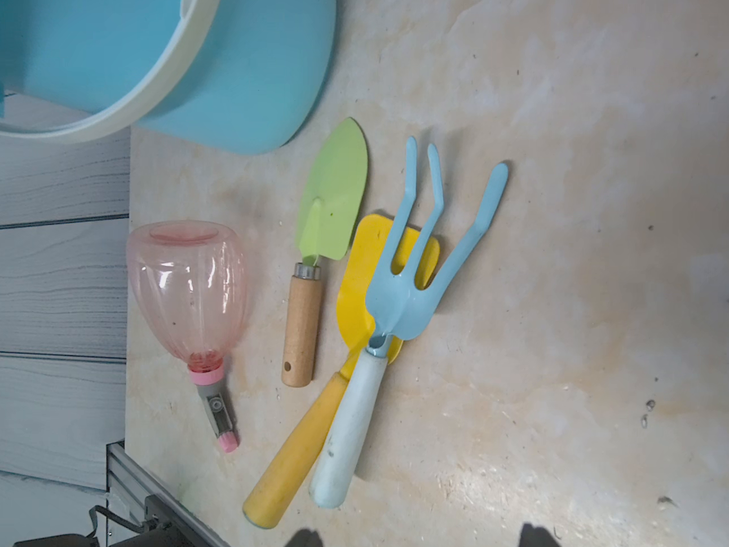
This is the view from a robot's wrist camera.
Which appears later when sweeping across the photo from left to right, the pink translucent spray bottle @ [186, 256] or the green trowel?

the green trowel

In the camera view, does sliding the pink translucent spray bottle @ [186, 256] toward the green trowel mean moving it right or left?

right

To look directly at the light-blue bucket @ [190, 47], should a person sharing the camera's viewpoint turn left or right?

left

